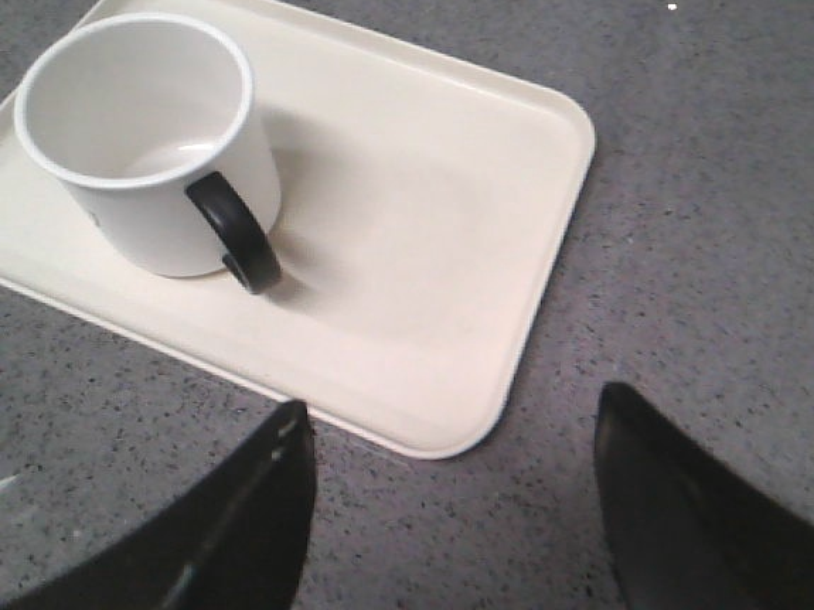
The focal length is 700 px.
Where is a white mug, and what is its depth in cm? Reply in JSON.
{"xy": [136, 111], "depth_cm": 32.9}
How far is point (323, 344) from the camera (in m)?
0.33
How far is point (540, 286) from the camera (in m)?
0.34
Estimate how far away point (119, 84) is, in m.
0.32
